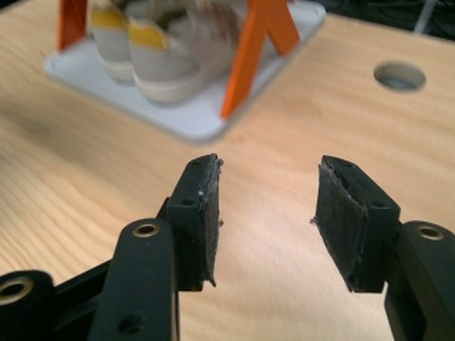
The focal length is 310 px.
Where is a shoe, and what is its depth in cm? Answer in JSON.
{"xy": [182, 53], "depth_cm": 26.5}
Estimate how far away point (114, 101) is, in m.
0.300
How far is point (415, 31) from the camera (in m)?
1.410
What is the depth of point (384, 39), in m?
0.353
